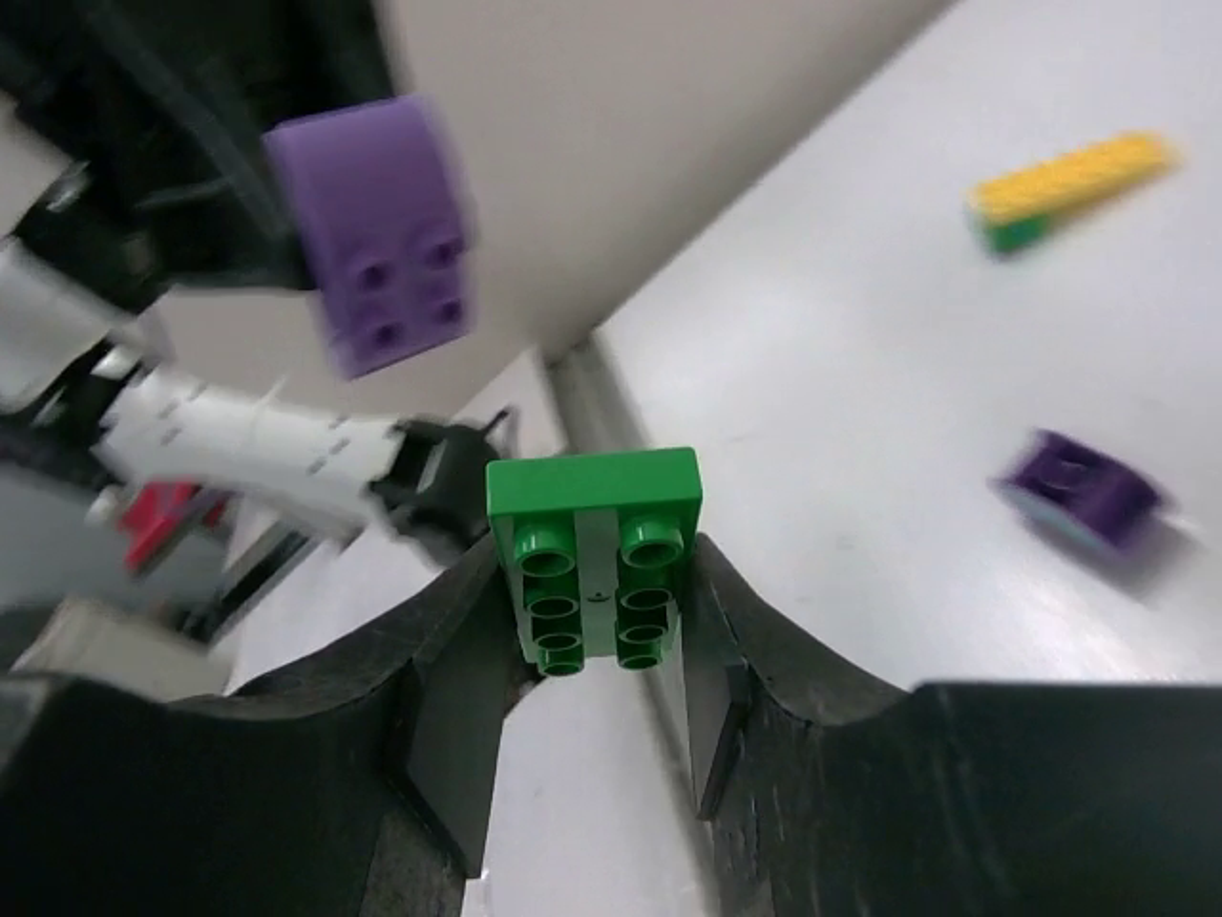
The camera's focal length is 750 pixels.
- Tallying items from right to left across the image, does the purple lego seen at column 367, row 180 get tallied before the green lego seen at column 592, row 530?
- No.
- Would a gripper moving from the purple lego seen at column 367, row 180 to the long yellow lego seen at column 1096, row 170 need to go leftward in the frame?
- No.
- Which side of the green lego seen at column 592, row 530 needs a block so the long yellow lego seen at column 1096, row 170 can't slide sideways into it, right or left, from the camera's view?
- Right.
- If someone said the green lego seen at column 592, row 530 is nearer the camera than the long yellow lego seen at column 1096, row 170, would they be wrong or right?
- Right.
